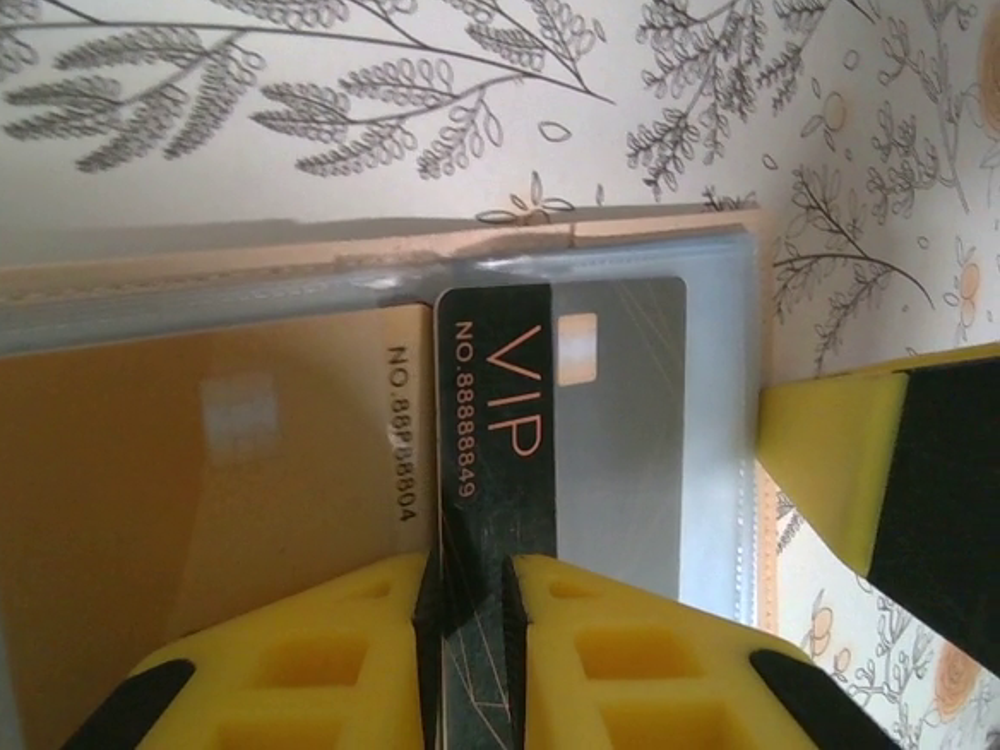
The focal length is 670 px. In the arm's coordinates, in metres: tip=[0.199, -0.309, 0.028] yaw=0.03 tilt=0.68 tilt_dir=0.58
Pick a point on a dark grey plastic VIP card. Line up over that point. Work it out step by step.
Dark grey plastic VIP card: pixel (497, 408)
Where the gripper would land: (461, 577)
Offset right in the image ≈ 0.007 m
Offset up in the image ≈ 0.024 m
Image right, in the arm's axes = (cos(yaw), sin(yaw)) = (cos(0.03), sin(0.03)) = (1.000, 0.030)
Image up, in the arm's axes = (-sin(yaw), cos(yaw)) = (-0.030, 1.000)
Move = offset right * image right + offset up * image up = 0.007 * (1.000, 0.030) + 0.024 * (-0.030, 1.000) = (0.006, 0.024) m
Target = tip + move = (0.199, -0.309) + (0.006, 0.024) = (0.205, -0.285) m
Length of the move = sqrt(0.006^2 + 0.024^2) = 0.025 m
Lined up before moving (within 0.02 m)? 0.025 >= 0.02, so no
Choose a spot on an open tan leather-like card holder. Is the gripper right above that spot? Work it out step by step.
Open tan leather-like card holder: pixel (334, 250)
Where the gripper would land: (461, 577)
Offset right in the image ≈ -0.014 m
Offset up in the image ≈ 0.046 m
Image right, in the arm's axes = (cos(yaw), sin(yaw)) = (cos(0.03), sin(0.03)) = (1.000, 0.030)
Image up, in the arm's axes = (-sin(yaw), cos(yaw)) = (-0.030, 1.000)
Move = offset right * image right + offset up * image up = -0.014 * (1.000, 0.030) + 0.046 * (-0.030, 1.000) = (-0.015, 0.046) m
Target = tip + move = (0.199, -0.309) + (-0.015, 0.046) = (0.184, -0.263) m
Length of the move = sqrt((-0.015)^2 + 0.046^2) = 0.048 m
Lined up (within 0.02 m)? 0.048 >= 0.02, so no
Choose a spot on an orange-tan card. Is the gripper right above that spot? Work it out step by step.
Orange-tan card: pixel (163, 511)
Where the gripper would land: (461, 577)
Offset right in the image ≈ -0.038 m
Offset up in the image ≈ 0.016 m
Image right, in the arm's axes = (cos(yaw), sin(yaw)) = (cos(0.03), sin(0.03)) = (1.000, 0.030)
Image up, in the arm's axes = (-sin(yaw), cos(yaw)) = (-0.030, 1.000)
Move = offset right * image right + offset up * image up = -0.038 * (1.000, 0.030) + 0.016 * (-0.030, 1.000) = (-0.038, 0.015) m
Target = tip + move = (0.199, -0.309) + (-0.038, 0.015) = (0.161, -0.294) m
Length of the move = sqrt((-0.038)^2 + 0.015^2) = 0.041 m
Lined up (within 0.02 m)? 0.041 >= 0.02, so no
